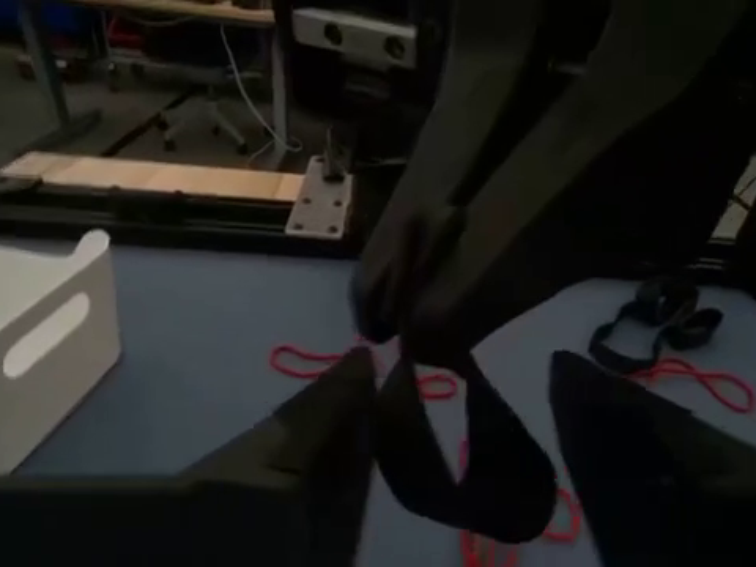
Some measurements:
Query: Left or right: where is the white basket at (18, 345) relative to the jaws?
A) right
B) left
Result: B
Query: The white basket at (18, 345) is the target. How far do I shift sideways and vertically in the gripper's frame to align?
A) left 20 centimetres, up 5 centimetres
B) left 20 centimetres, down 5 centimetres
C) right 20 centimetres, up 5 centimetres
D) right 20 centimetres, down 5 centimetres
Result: B
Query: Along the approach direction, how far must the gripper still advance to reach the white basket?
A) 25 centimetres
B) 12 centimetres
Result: B
